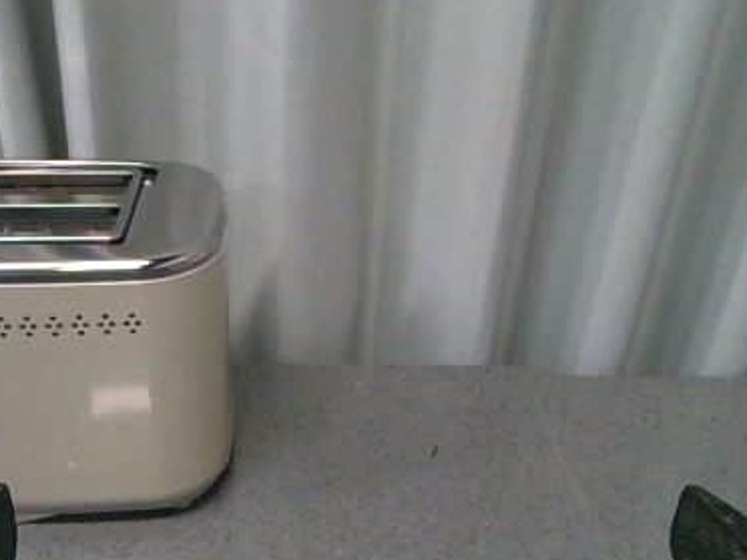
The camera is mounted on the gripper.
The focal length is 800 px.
The toaster near (13, 322) is positioned to the gripper's left.
In camera coordinates, the toaster near (13, 322) has a depth of 406mm.
